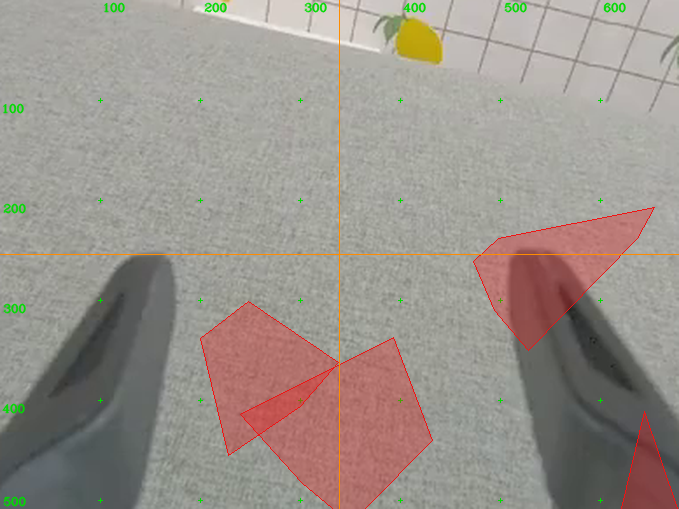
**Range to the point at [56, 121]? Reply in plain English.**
About 12.3 in from the camera.

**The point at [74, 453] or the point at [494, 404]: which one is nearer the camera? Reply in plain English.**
The point at [74, 453] is in front.

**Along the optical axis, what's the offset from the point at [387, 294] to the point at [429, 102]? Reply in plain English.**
The point at [429, 102] is farther by 4.8 in.

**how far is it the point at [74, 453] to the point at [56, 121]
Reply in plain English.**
Around 10.2 in.

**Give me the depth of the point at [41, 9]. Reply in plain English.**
15.9 in or so.

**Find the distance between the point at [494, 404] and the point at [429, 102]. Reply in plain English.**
Around 7.4 in.

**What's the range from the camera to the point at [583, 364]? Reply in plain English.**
It's about 3.4 in away.

